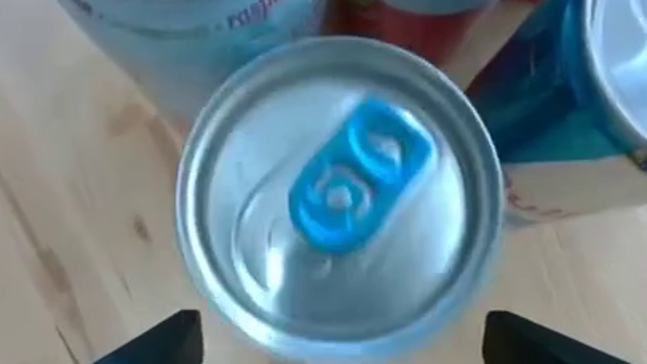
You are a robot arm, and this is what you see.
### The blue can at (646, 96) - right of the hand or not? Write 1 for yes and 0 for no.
1

